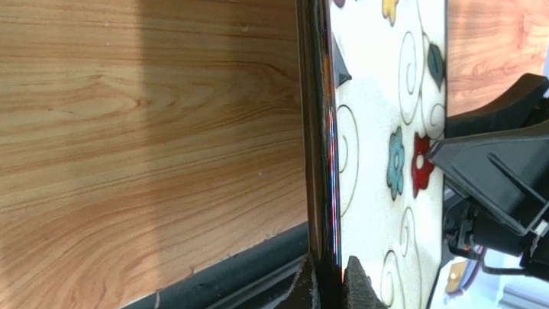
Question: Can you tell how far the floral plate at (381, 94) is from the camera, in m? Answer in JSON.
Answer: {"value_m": 0.211}

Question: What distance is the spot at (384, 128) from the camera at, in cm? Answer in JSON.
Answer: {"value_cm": 21.6}

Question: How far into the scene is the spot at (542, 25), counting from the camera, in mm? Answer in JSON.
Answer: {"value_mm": 611}

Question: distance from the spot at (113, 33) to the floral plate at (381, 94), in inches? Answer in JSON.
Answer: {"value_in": 4.1}

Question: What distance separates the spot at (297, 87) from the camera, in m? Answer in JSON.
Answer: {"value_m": 0.256}

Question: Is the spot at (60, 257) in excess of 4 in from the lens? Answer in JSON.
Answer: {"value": true}

